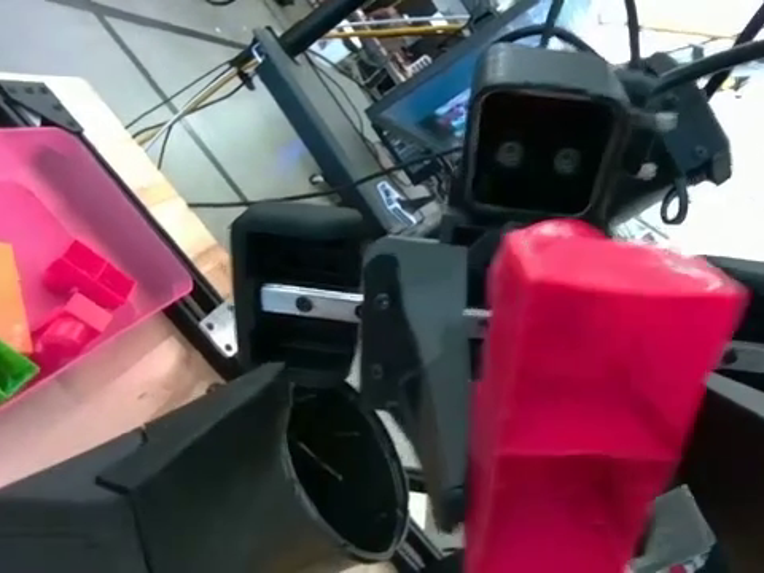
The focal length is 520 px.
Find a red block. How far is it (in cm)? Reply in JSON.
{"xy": [615, 312], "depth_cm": 7.3}
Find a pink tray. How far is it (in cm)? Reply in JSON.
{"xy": [18, 188], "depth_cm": 47.4}
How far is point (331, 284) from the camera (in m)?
0.18
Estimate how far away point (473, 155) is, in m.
0.17
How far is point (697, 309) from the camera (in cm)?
7.2
